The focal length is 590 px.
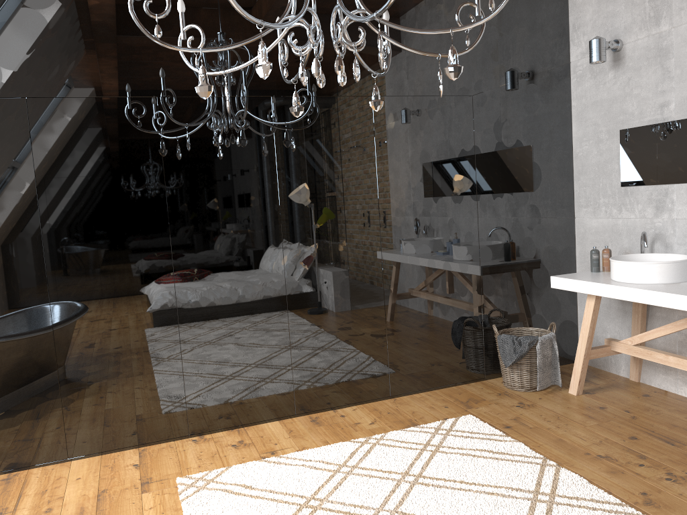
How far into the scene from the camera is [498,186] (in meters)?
4.19

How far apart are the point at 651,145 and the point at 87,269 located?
3.46m

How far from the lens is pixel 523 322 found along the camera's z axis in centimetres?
434

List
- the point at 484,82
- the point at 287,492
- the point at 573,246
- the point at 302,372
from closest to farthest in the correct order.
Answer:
the point at 287,492, the point at 302,372, the point at 484,82, the point at 573,246

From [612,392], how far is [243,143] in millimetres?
2818

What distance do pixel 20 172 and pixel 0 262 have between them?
1.60 ft

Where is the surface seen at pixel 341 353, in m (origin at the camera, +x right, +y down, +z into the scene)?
(-0.01, 0.62, 3.86)

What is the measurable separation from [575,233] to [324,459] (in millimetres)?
2585

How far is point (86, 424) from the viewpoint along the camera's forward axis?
3.35 metres

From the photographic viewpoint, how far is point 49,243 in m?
3.22

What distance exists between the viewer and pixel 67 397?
330 centimetres

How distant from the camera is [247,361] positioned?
12.0 feet

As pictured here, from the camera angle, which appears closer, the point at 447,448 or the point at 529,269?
the point at 447,448

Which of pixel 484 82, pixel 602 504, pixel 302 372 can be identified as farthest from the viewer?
pixel 484 82

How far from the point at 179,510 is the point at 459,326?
2.23m

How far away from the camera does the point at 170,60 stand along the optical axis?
337cm

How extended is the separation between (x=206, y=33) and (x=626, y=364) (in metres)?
3.47

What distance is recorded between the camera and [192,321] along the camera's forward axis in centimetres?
351

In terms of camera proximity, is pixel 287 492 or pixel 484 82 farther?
pixel 484 82

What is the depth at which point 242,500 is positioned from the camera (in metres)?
2.74

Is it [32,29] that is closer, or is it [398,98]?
[32,29]

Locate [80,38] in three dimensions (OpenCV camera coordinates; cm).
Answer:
(-141, -118, 321)

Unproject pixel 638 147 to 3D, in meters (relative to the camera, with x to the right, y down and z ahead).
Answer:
(1.89, -0.71, 3.82)
